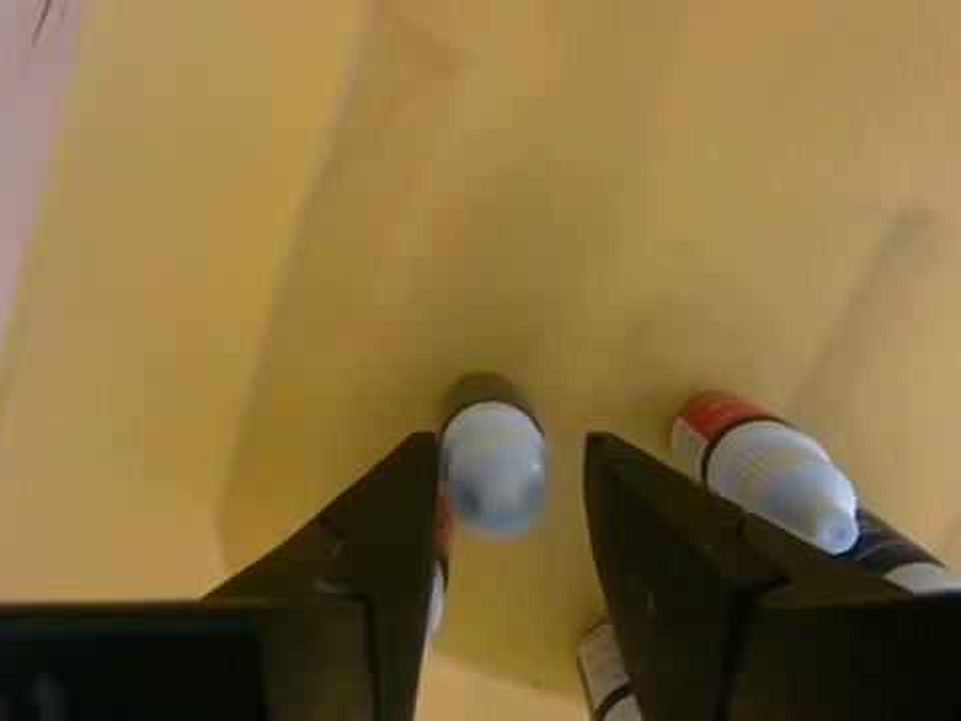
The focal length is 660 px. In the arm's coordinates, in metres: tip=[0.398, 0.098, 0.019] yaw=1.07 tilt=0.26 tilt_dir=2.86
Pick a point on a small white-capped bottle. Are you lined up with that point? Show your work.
Small white-capped bottle: at (489, 461)
Spot straight below the gripper: (526, 470)
Error right in the image ≈ -0.006 m
Error up in the image ≈ 0.005 m
Image right, in the arm's axes = (cos(yaw), sin(yaw)) = (cos(1.07), sin(1.07)) = (0.480, 0.877)
Image up, in the arm's axes = (-sin(yaw), cos(yaw)) = (-0.877, 0.480)
Move = error right × image right + error up × image up = -0.006 × (0.480, 0.877) + 0.005 × (-0.877, 0.480) = (-0.007, -0.003) m
Goal = tip + move = (0.398, 0.098) + (-0.007, -0.003) = (0.391, 0.095) m
Distance to move = √((-0.007)² + (-0.003)²) = 0.008 m
Lined up (within 0.02 m)? 0.008 < 0.02, so yes
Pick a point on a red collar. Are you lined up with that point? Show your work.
Red collar: at (765, 471)
Spot straight below the gripper: (526, 470)
Error right in the image ≈ 0.034 m
Error up in the image ≈ 0.004 m
Image right, in the arm's axes = (cos(yaw), sin(yaw)) = (cos(1.07), sin(1.07)) = (0.480, 0.877)
Image up, in the arm's axes = (-sin(yaw), cos(yaw)) = (-0.877, 0.480)
Move = error right × image right + error up × image up = 0.034 × (0.480, 0.877) + 0.004 × (-0.877, 0.480) = (0.013, 0.032) m
Goal = tip + move = (0.398, 0.098) + (0.013, 0.032) = (0.411, 0.130) m
Distance to move = √(0.013² + 0.032²) = 0.035 m
Lined up (within 0.02 m)? 0.035 ≥ 0.02, so no
